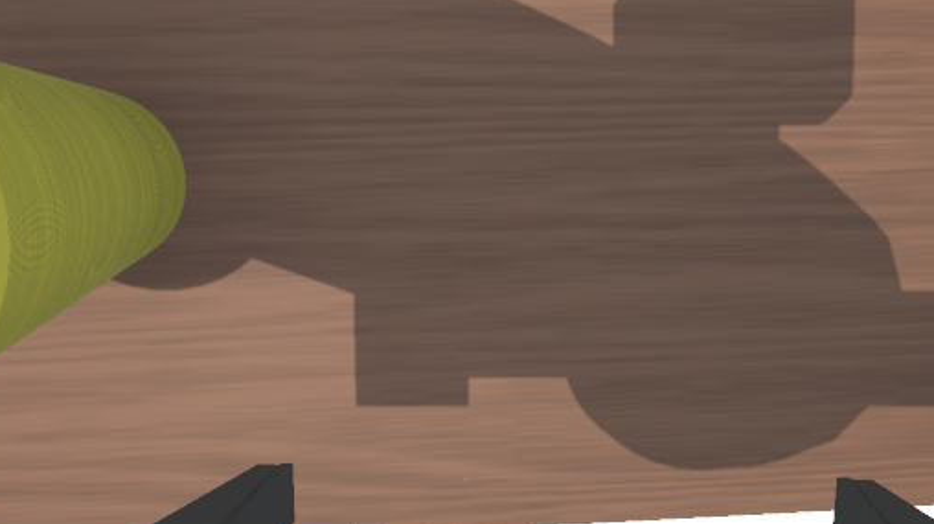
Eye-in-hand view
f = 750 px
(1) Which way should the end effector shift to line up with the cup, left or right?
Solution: left
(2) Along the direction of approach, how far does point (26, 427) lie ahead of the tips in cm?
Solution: 6.5 cm
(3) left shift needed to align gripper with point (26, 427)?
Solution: yes
